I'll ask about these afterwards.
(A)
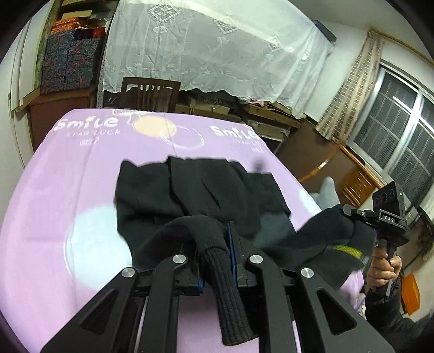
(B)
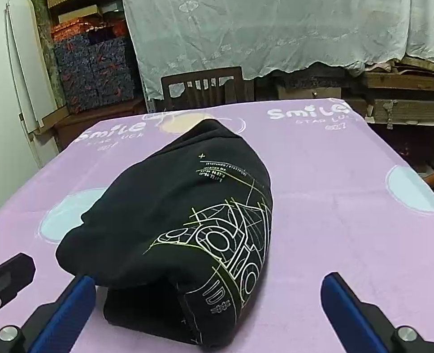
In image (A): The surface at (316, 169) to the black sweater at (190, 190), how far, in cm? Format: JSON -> {"value_cm": 83.8}
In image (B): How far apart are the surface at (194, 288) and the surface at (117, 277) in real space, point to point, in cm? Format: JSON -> {"value_cm": 5.6}
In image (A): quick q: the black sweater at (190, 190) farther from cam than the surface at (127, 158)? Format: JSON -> {"value": false}
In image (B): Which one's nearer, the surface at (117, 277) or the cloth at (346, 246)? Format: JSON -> {"value": "surface at (117, 277)"}
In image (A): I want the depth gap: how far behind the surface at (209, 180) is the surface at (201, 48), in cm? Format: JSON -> {"value_cm": 47.5}
